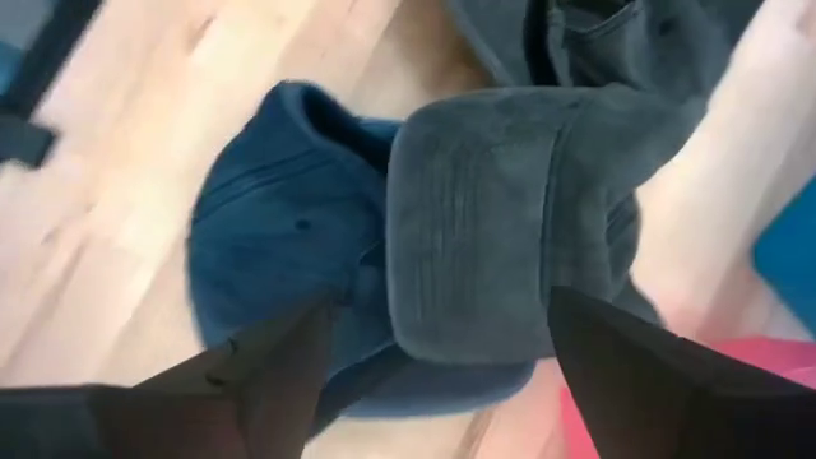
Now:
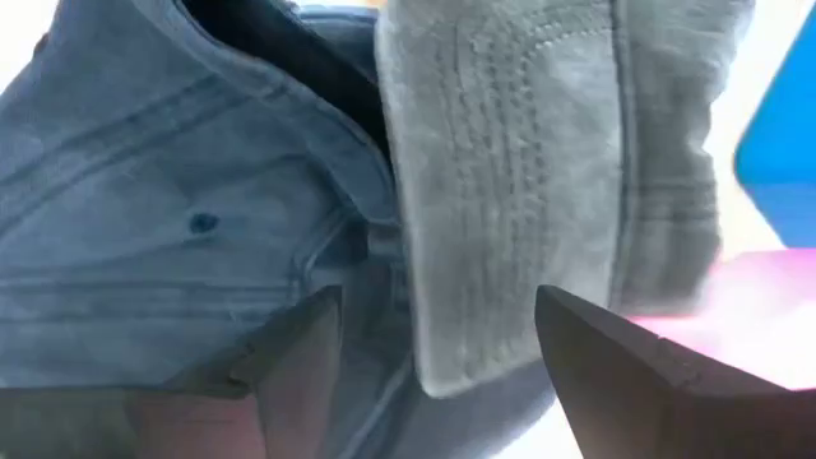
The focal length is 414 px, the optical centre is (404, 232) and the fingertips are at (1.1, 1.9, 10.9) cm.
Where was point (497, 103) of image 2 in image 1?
[454, 179]
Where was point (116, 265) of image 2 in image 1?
[257, 240]
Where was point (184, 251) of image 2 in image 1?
[292, 239]
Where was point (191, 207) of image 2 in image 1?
[300, 215]
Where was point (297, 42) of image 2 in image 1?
[360, 137]
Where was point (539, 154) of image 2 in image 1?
[476, 209]
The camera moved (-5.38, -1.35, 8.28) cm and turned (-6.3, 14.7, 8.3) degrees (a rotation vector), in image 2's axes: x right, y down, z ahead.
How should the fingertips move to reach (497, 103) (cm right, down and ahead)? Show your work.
In image 1: (454, 179)
Lens distortion: small
With the camera's turn undone = (454, 179) rotated by (6.3, -14.7, -8.3) degrees = (336, 132)
Disparity in x = 336 - 497 = -161 px
Pixels from centre = 336 - 404 = -68 px
Depth = (focal length * move right - pixels from centre * move ahead) / disparity = (414 * (-5.38) - (-68) * 8.28) / (-161) = (-2227.32 - (-563.04)) / (-161) = -1664.28 / (-161) = 10.3 cm
Right of the camera = (x - centre x) * depth / focal length = (497 - 404) * 10.3 / 414 = 2.3 cm
Down from the camera = (y - centre y) * depth / focal length = (103 - 232) * 10.3 / 414 = -3.2 cm
Offset = (right, down, depth) - fingertips = (2.3, -3.2, 10.3) - (1.1, 1.9, 10.9) = (1.2, -5.1, -0.6) cm
Would closing now pinch that exact spot? no
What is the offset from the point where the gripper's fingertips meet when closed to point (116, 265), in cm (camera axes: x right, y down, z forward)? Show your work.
In image 1: (257, 240)
Lens distortion: small
With the camera's turn undone = (257, 240) rotated by (6.3, -14.7, -8.3) degrees = (122, 225)
Disparity in y = 225 - 265 = -40 px
Pixels from centre = 225 - 232 = -7 px
Depth = (focal length * move down - pixels from centre * move ahead) / disparity = (414 * (-1.35) - (-7) * 8.28) / (-40) = (-558.9 - (-57.96)) / (-40) = -500.94 / (-40) = 12.5 cm
Right of the camera = (x - centre x) * depth / focal length = (116 - 404) * 12.5 / 414 = -8.7 cm
Down from the camera = (y - centre y) * depth / focal length = (265 - 232) * 12.5 / 414 = 1.0 cm
Offset = (right, down, depth) - fingertips = (-8.7, 1.0, 12.5) - (1.1, 1.9, 10.9) = (-9.8, -0.9, 1.6) cm
Would closing now pinch that exact spot? no
